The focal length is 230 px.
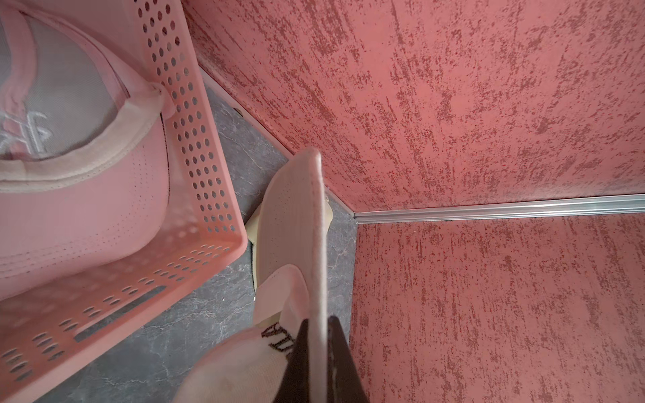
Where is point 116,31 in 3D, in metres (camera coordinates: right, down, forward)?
(-0.225, -0.175, 0.250)

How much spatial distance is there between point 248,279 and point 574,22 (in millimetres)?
527

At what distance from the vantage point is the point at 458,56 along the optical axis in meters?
0.296

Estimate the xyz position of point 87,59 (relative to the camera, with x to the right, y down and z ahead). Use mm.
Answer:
(-216, -123, 210)

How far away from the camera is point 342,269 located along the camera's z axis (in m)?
0.717

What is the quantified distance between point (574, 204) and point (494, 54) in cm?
56.8

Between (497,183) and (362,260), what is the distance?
0.467 m

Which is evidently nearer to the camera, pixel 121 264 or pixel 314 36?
pixel 121 264

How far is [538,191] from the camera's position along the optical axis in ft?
1.919

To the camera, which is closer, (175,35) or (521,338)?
(175,35)

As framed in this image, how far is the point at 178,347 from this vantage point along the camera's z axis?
28.8 cm

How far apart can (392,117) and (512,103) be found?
0.580 ft

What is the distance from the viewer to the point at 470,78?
1.051ft

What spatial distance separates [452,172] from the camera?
21.61 inches

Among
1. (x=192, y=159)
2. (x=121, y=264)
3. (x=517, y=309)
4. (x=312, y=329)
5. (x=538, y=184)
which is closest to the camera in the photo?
(x=312, y=329)

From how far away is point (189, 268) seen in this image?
0.818 feet

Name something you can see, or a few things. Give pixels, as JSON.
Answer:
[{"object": "brim", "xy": [293, 216]}]

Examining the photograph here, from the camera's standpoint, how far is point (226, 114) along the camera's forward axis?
1.243 feet
